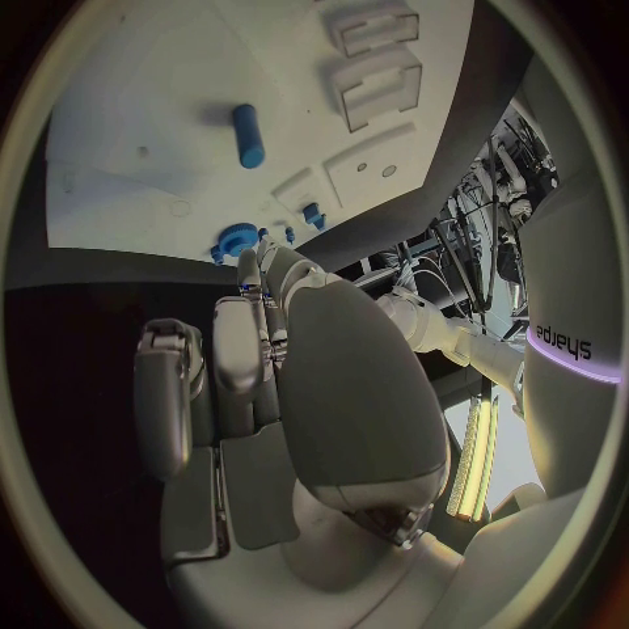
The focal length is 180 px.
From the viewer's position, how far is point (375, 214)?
342 mm

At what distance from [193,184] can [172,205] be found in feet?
0.102

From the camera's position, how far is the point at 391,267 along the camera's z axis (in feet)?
4.835

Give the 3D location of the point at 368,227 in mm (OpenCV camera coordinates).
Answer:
(147, -170, 404)

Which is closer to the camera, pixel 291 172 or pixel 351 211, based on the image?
pixel 291 172

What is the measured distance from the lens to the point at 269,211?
223 mm

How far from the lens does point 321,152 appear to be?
0.155 m

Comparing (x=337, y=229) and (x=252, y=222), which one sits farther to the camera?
(x=337, y=229)

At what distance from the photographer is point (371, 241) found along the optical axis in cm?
51.7

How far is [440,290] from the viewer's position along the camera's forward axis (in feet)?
3.894

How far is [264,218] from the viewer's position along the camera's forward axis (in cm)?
23.2

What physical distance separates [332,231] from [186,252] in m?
0.276

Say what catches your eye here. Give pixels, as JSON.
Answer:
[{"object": "board", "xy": [157, 105]}]

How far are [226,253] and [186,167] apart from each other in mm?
133

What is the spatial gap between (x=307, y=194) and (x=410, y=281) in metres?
1.330

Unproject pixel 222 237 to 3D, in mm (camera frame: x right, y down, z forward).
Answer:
(-119, -82, 216)

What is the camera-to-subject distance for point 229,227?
21.5 cm
